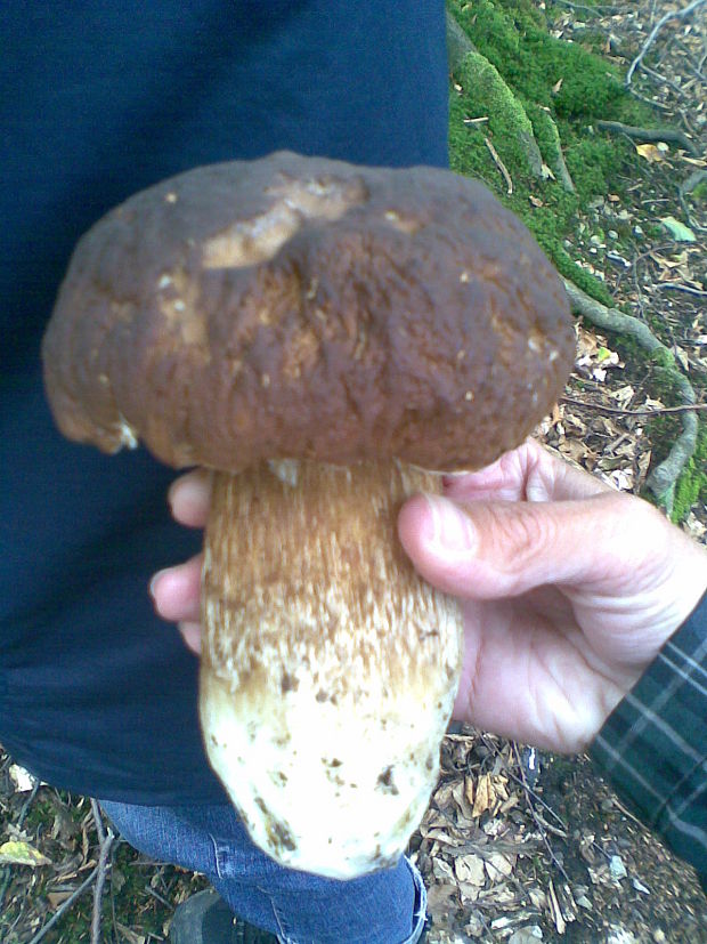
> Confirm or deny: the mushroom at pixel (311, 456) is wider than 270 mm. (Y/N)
N.
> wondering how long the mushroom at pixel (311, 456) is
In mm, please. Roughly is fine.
195
